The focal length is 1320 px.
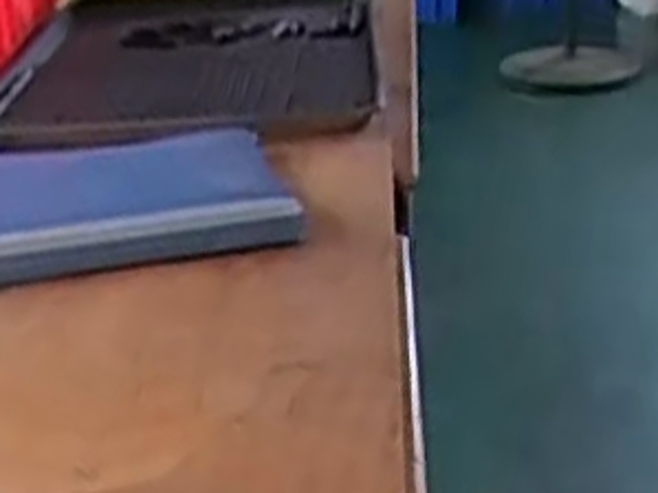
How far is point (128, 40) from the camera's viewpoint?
149.8 cm

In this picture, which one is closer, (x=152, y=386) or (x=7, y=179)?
(x=152, y=386)

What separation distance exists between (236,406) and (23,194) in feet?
1.107

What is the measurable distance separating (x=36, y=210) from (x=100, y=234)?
0.057 meters

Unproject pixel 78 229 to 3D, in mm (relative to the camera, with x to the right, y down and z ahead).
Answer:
(-184, -12, 961)

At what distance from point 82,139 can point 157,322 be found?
1.141 ft

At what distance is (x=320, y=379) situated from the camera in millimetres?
756

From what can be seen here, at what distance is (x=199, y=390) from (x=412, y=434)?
128 mm

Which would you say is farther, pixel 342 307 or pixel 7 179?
pixel 7 179

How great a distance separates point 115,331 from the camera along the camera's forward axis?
0.824m

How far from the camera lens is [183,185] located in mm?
1021

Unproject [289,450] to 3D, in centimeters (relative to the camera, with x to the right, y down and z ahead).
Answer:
(-2.1, 10.8, 70.2)

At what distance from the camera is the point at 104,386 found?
30.27 inches

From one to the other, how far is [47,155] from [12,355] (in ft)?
1.095

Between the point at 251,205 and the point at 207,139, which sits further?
the point at 207,139

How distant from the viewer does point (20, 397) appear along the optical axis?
2.492ft

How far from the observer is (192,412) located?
741 millimetres

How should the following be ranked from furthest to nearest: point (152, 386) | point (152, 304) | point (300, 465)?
point (152, 304)
point (152, 386)
point (300, 465)

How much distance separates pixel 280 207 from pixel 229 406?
0.249 metres

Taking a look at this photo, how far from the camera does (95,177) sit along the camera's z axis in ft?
3.417

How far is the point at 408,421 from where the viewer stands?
722mm

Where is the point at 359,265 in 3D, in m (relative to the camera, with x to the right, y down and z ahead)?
(0.021, 0.013, 0.904)

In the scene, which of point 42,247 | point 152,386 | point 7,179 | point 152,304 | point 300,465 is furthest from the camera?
point 7,179
